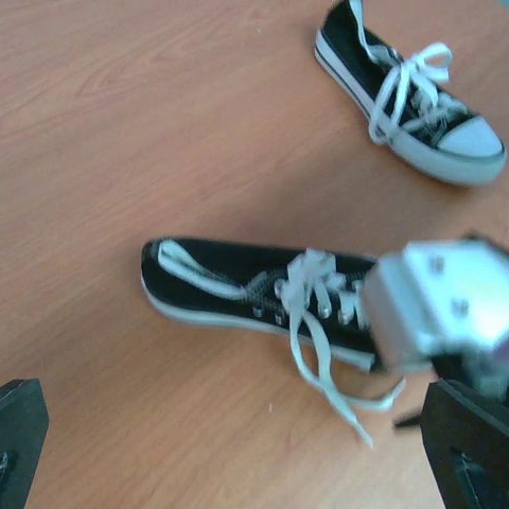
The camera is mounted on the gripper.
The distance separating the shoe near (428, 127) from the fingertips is 0.402m.
